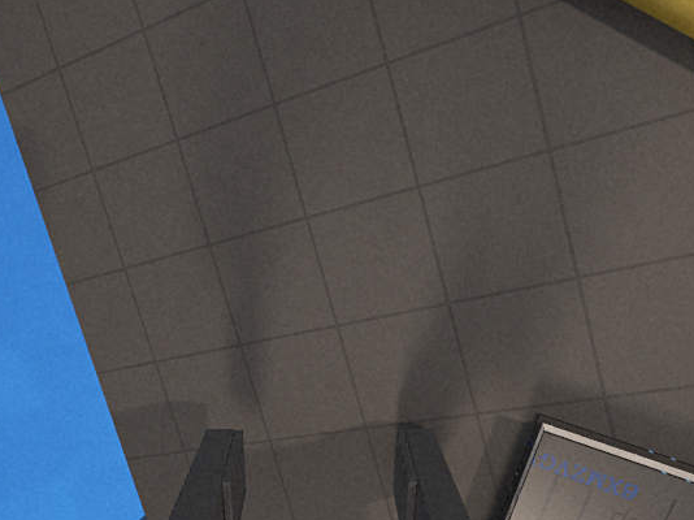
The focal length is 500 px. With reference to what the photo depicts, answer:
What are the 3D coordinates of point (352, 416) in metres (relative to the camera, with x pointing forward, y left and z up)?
(0.155, -0.002, -0.048)

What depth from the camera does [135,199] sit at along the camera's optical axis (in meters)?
0.159

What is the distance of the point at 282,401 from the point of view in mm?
159

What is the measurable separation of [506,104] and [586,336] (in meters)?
0.063

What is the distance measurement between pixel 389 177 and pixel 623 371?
7.9 cm

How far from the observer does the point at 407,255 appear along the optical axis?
0.465ft

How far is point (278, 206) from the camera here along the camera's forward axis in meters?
0.148

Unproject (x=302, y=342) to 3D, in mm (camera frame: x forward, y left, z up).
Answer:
(154, 14, -25)

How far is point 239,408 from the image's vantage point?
6.45 inches

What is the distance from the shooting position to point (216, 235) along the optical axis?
0.155 m

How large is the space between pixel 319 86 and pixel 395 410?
0.096 meters

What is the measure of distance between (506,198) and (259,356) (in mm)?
87

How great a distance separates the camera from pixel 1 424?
102.3 cm

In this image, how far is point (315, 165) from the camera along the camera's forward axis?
143 millimetres

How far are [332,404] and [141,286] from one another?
7.4 centimetres

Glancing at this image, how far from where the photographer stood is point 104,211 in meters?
0.163

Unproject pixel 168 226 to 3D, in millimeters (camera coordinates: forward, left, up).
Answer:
(158, 57, 11)
